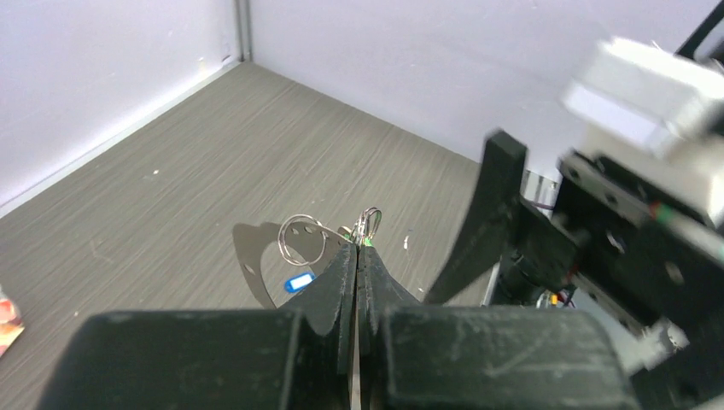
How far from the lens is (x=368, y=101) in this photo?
2.809 ft

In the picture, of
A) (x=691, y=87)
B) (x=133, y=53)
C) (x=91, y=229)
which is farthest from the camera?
(x=133, y=53)

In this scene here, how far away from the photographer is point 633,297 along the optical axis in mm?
189

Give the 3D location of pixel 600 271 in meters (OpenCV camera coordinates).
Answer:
(0.131, 0.035, 0.201)

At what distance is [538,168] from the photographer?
788 millimetres

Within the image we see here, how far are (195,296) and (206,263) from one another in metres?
0.05

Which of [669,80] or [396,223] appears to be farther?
[396,223]

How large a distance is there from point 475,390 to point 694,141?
0.12m

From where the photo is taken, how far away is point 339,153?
75.3 centimetres

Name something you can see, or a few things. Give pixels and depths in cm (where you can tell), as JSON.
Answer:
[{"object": "blue key", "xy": [299, 280]}, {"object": "tabletop", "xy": [171, 171], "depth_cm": 65.4}, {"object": "keyring", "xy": [301, 239]}]

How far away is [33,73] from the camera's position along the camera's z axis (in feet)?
1.75

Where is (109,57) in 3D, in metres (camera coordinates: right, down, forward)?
(-0.431, -0.256, 0.624)

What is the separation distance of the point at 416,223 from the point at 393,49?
365 mm

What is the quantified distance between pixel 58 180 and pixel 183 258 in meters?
0.27

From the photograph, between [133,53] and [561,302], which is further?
[133,53]

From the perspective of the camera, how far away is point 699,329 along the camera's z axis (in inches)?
5.71

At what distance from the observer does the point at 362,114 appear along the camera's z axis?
0.84 metres

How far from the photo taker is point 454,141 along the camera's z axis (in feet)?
2.68
